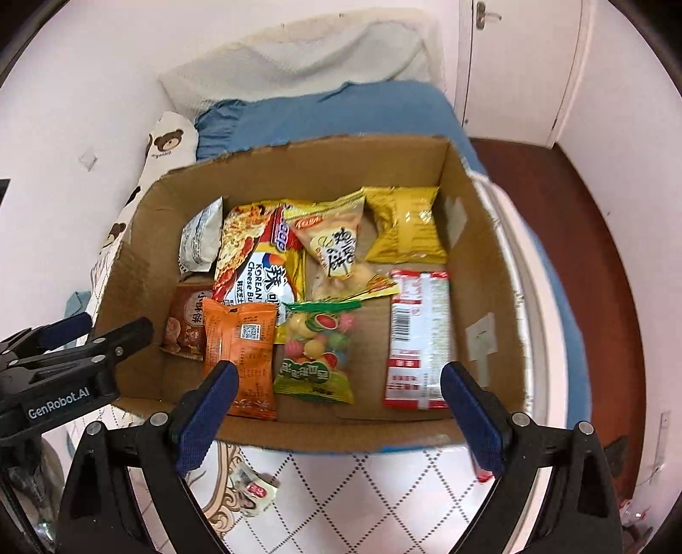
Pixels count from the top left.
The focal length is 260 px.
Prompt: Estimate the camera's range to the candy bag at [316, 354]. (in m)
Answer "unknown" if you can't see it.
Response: 0.210

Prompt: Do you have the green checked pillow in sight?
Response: no

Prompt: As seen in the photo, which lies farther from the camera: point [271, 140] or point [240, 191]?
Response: point [271, 140]

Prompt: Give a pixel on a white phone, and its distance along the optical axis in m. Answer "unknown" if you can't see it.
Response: unknown

